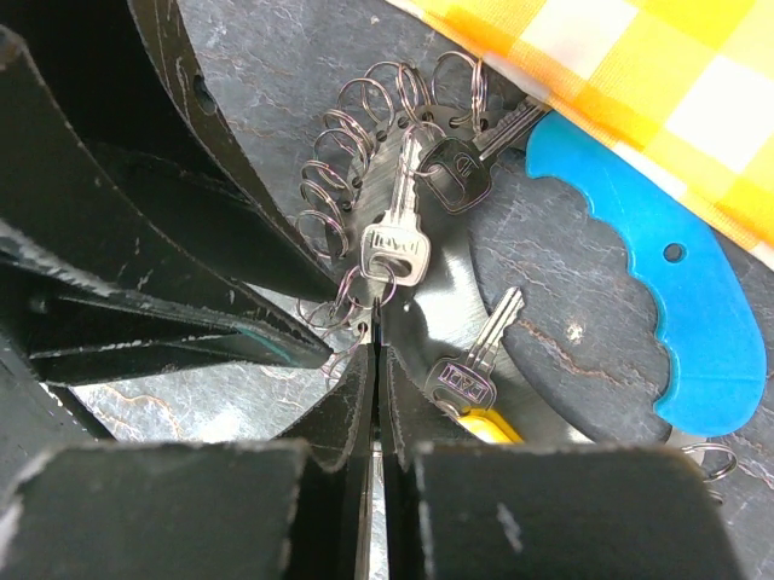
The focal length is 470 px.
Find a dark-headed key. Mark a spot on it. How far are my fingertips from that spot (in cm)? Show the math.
Where the fingertips would meet: at (378, 357), depth ≈ 14.9 cm
Dark-headed key: at (457, 166), depth ≈ 16.5 cm
Ahead = object depth - fingertip depth = 16.5 - 14.9 = 1.6 cm
Right of the fingertips ≈ 2.7 cm
Down from the fingertips ≈ -6.4 cm
Straight-line distance = sqrt(ahead^2 + right^2 + down^2) = sqrt(1.6^2 + 2.7^2 + (-6.4)^2) = 7.1 cm
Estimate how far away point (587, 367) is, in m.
0.160
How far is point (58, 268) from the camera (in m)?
0.071
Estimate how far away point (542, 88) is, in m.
0.147
